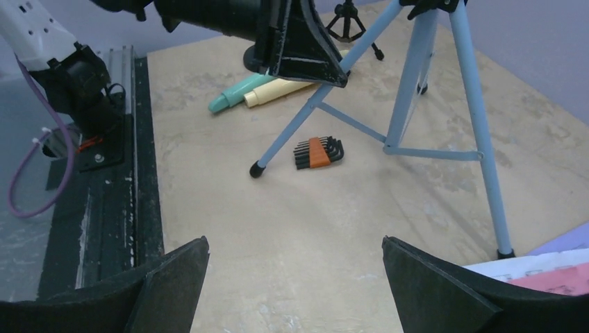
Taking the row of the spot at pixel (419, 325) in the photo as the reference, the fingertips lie above it.
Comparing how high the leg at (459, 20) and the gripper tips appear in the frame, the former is higher.
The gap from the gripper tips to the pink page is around 37.3 cm.
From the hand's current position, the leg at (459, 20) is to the right.
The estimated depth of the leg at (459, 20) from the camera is 25.8 cm.
